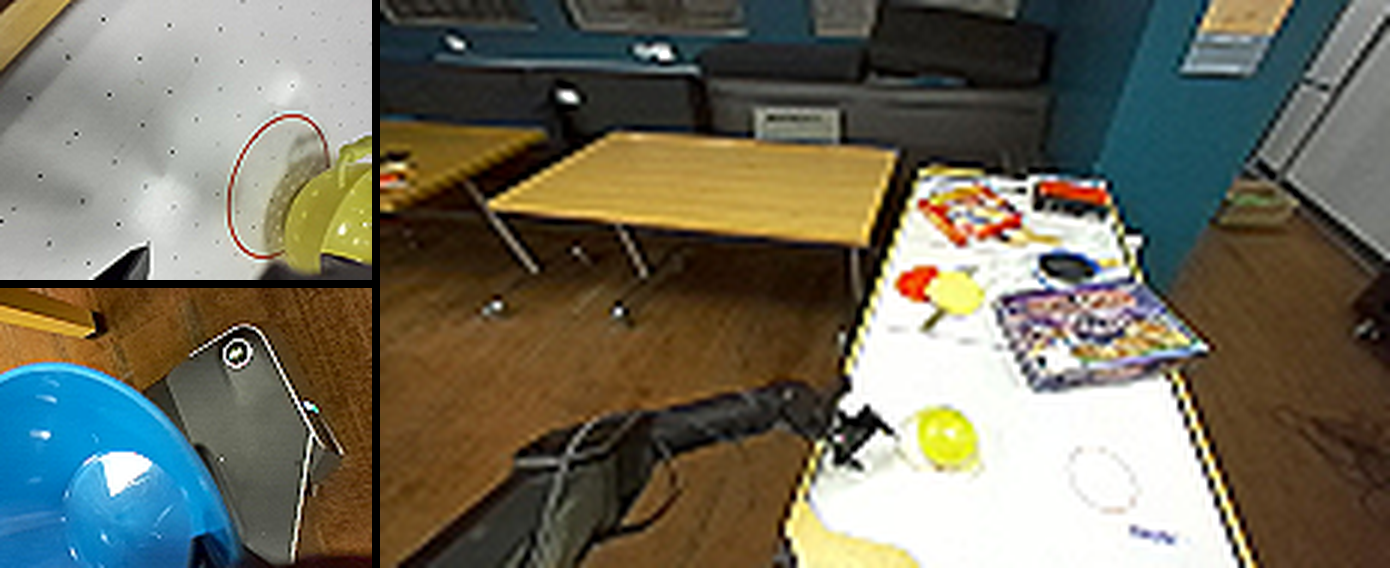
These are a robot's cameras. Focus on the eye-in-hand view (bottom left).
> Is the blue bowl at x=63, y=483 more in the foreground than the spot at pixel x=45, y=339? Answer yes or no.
Yes
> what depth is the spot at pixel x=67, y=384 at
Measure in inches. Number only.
5.1
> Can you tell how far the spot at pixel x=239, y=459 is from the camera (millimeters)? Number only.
530
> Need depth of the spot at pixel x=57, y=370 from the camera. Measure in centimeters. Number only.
11.9
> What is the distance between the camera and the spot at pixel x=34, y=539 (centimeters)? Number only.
17.1
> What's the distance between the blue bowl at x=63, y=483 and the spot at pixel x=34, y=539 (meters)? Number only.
0.040
